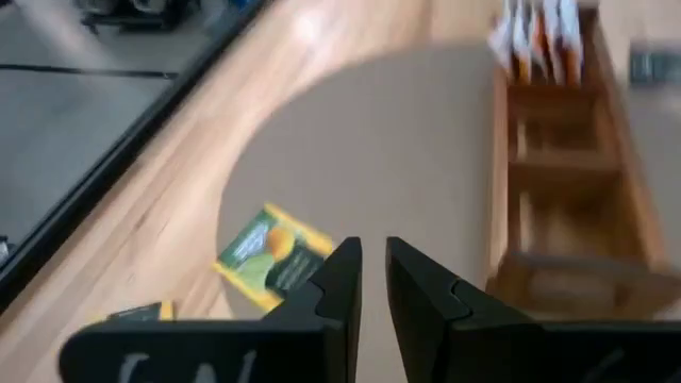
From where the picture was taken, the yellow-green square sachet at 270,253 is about 25.4 centimetres away.
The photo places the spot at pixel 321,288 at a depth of 7.1 centimetres.
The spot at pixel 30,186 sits 170.6 centimetres from the camera.
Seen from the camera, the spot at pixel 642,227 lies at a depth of 17.0 centimetres.
